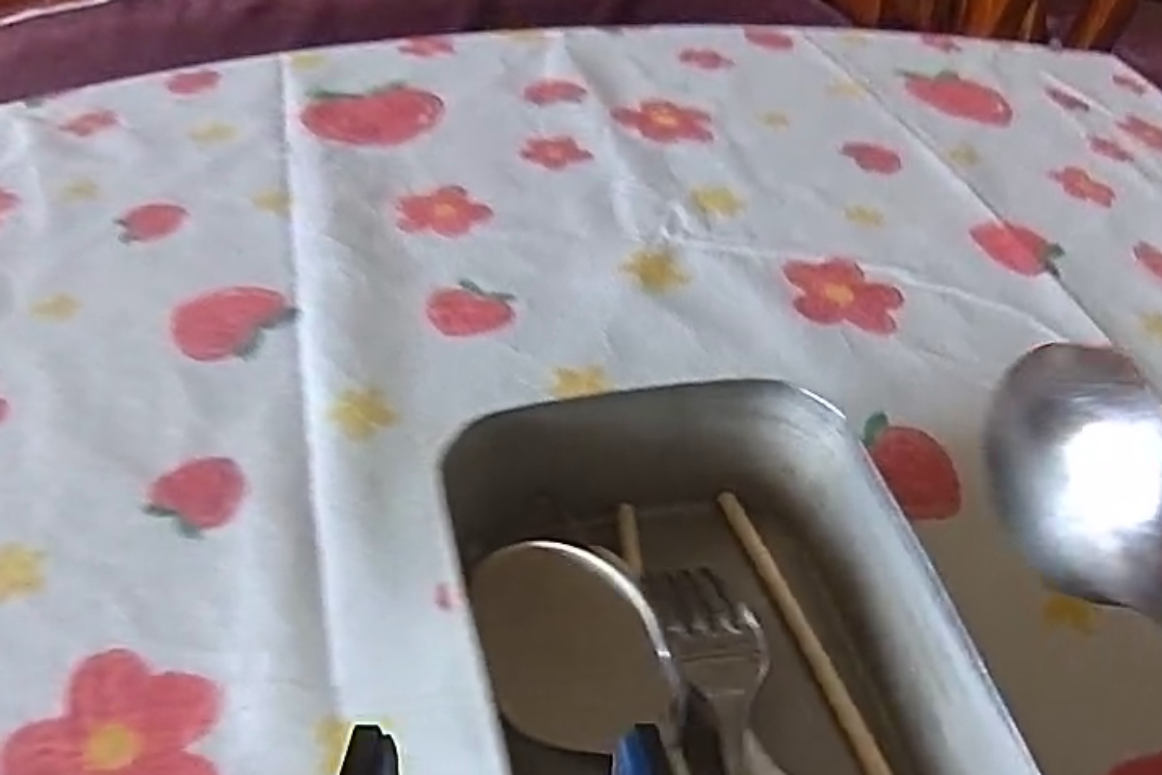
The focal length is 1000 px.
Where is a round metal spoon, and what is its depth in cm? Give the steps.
Location: (569, 647)
Edge pixels: (490, 678), (654, 612)
Apparent span = sqrt((654 - 490)**2 + (678 - 612)**2) = 177 px
True span ~ 4.8 cm
Distance = focal length * true span / apparent span = 1000 * 4.8 / 177 = 27.1 cm
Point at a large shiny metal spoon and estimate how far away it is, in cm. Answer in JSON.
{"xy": [1081, 476], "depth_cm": 16.2}
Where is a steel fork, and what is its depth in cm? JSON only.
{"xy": [715, 655], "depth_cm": 27.1}
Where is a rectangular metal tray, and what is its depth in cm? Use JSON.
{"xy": [984, 704], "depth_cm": 22.5}
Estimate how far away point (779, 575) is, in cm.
30.5
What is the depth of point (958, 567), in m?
0.317
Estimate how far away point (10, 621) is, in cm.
29.7
